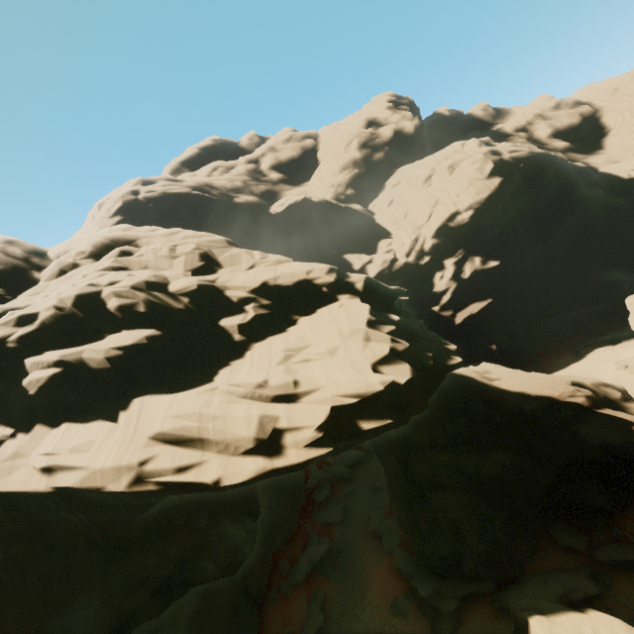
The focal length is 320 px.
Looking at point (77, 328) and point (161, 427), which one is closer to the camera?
point (161, 427)

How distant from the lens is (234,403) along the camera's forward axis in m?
11.1

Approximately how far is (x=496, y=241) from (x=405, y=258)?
1469 centimetres

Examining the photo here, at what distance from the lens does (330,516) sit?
1133 inches

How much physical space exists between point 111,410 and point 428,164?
64269mm

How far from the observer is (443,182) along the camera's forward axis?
56.6 m

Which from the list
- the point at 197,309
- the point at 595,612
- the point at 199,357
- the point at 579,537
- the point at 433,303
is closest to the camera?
the point at 595,612

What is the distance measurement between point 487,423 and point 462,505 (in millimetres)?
5481

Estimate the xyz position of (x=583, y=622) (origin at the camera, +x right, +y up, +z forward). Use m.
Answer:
(6.31, -7.22, 7.49)

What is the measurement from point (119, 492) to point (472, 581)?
724 inches

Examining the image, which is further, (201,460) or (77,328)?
(77,328)

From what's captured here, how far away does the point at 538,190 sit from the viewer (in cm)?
5522

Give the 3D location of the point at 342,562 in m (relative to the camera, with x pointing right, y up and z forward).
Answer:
(1.85, -17.99, 23.27)

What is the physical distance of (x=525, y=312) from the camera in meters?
52.5

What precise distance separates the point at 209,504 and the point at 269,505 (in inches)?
401

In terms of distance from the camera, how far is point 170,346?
13812 mm

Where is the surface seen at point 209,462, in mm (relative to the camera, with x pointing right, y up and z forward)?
(-3285, -4435, 9688)

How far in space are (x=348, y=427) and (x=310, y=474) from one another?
28533 millimetres

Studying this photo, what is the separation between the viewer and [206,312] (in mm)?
15719

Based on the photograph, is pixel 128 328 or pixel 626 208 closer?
pixel 128 328

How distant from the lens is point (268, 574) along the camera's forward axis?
20.8 m

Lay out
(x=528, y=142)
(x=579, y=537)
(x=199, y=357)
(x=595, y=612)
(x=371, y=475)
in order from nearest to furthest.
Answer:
(x=595, y=612), (x=199, y=357), (x=579, y=537), (x=371, y=475), (x=528, y=142)

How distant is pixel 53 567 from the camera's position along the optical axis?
488 inches
